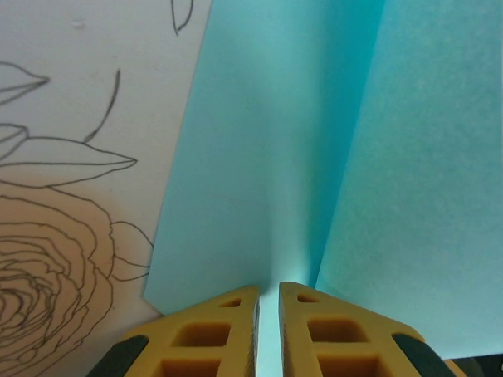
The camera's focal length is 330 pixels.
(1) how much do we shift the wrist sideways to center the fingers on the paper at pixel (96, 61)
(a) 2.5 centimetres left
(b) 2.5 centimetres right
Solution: (a)
